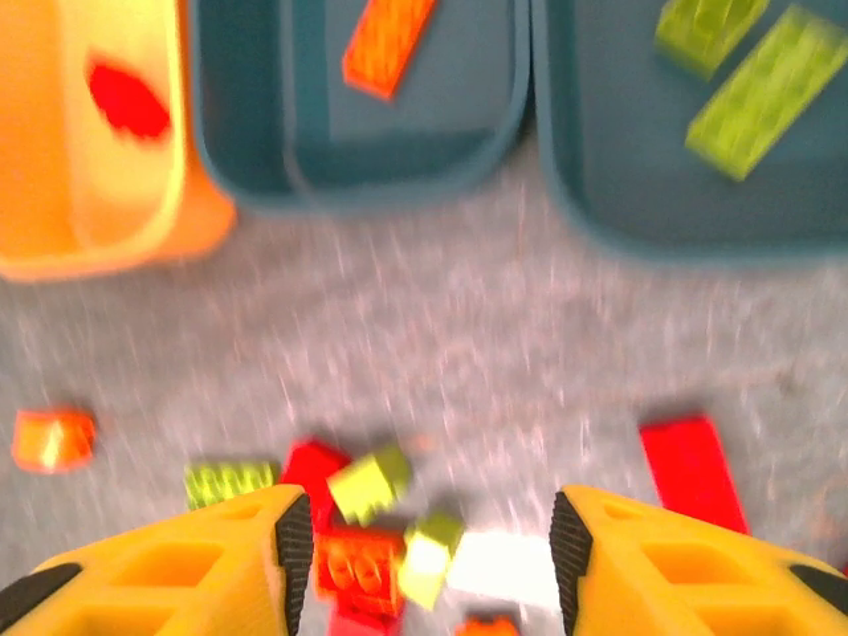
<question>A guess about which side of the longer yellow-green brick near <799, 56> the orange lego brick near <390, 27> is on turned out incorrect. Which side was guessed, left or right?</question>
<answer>right</answer>
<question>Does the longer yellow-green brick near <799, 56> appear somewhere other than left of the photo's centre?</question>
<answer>yes</answer>
